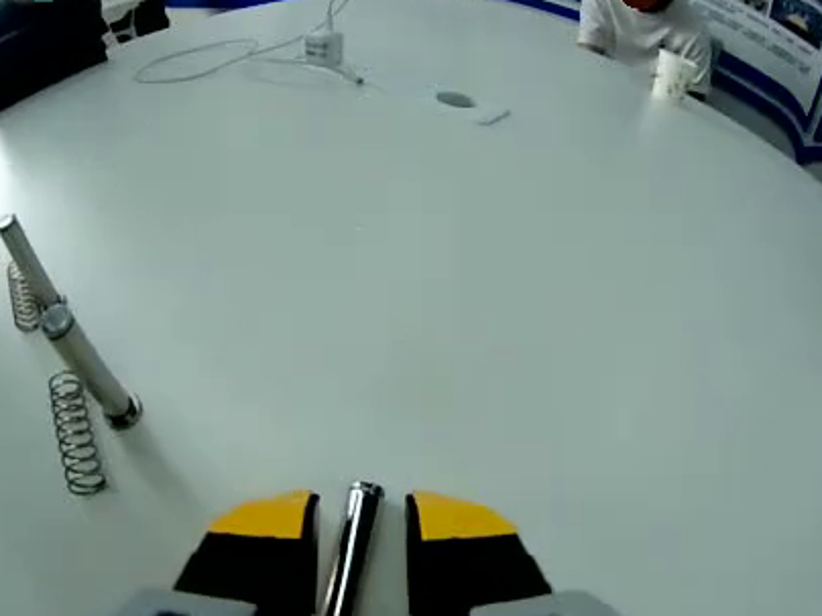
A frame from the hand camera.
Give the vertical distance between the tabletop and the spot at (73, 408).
0 millimetres
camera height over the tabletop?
142 millimetres
